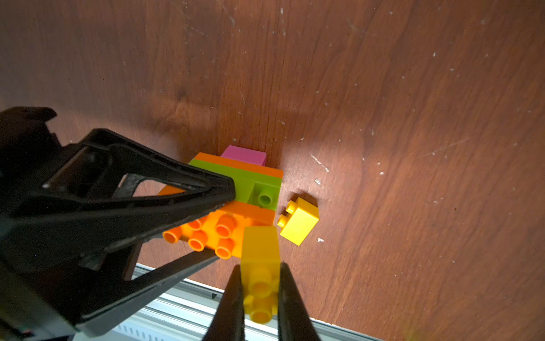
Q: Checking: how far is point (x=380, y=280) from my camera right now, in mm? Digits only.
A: 179
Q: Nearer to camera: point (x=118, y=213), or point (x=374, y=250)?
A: point (x=118, y=213)
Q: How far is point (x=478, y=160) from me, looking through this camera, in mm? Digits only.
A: 127
